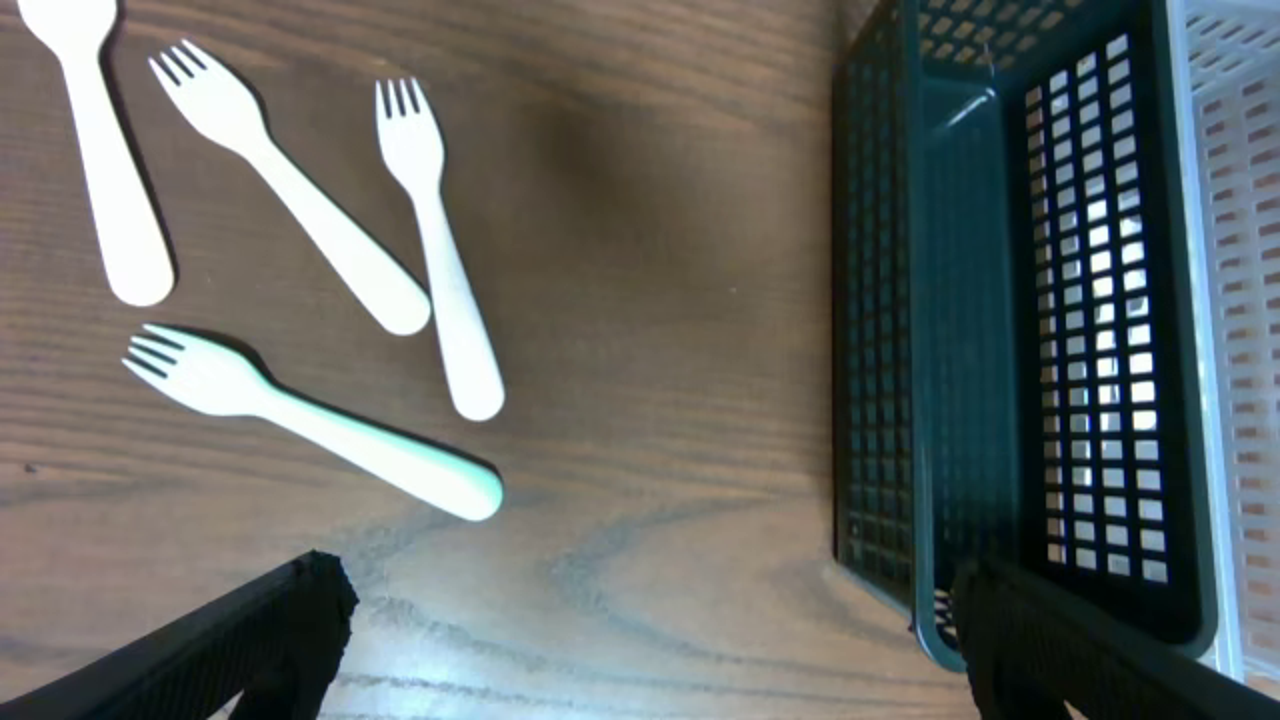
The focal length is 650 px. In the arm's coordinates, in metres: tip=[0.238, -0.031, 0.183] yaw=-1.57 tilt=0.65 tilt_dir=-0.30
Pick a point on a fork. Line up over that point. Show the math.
Fork: at (193, 369)
Where the gripper would land: (544, 508)
Offset right in the image ≈ -0.140 m
Offset up in the image ≈ 0.054 m
Image right, in the arm's axes = (cos(yaw), sin(yaw)) = (cos(-1.57), sin(-1.57)) = (0.001, -1.000)
Image up, in the arm's axes = (-sin(yaw), cos(yaw)) = (1.000, 0.001)
Move = offset right * image right + offset up * image up = -0.140 * (0.001, -1.000) + 0.054 * (1.000, 0.001) = (0.054, 0.140) m
New position = tip + move = (0.238, -0.031) + (0.054, 0.140) = (0.292, 0.109) m
Length of the move = sqrt(0.054^2 + 0.140^2) = 0.150 m
Lined up already (within 0.02 m)? 0.150 >= 0.02, so no
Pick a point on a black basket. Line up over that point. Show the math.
Black basket: at (1021, 449)
Where the gripper would land: (544, 508)
Offset right in the image ≈ 0.236 m
Offset up in the image ≈ 0.028 m
Image right, in the arm's axes = (cos(yaw), sin(yaw)) = (cos(-1.57), sin(-1.57)) = (0.001, -1.000)
Image up, in the arm's axes = (-sin(yaw), cos(yaw)) = (1.000, 0.001)
Move = offset right * image right + offset up * image up = 0.236 * (0.001, -1.000) + 0.028 * (1.000, 0.001) = (0.028, -0.236) m
New position = tip + move = (0.238, -0.031) + (0.028, -0.236) = (0.266, -0.267) m
Length of the move = sqrt(0.028^2 + (-0.236)^2) = 0.238 m
Lined up already (within 0.02 m)? 0.238 >= 0.02, so no
